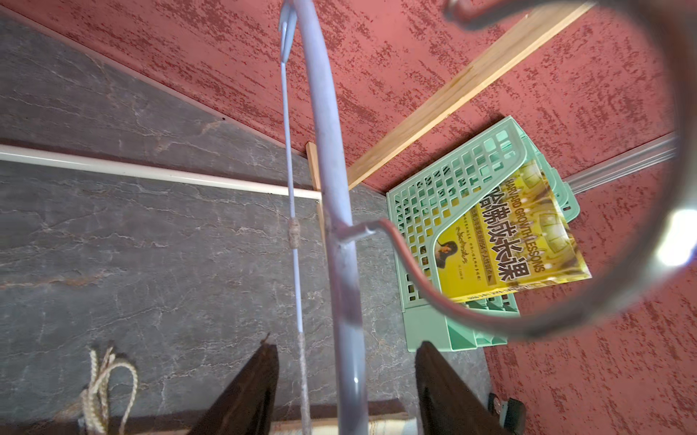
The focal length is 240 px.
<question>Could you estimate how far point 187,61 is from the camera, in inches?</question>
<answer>Maybe 13.5 in.</answer>
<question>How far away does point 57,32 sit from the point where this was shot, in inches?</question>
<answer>Depth: 12.1 in.</answer>
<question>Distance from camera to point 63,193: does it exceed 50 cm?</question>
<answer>No</answer>
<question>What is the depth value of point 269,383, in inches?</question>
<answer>Roughly 3.4 in.</answer>
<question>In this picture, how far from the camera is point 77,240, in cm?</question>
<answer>It's about 23.6 cm away.</answer>
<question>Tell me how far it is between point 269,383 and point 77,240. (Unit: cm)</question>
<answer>I'd say 27.9 cm.</answer>
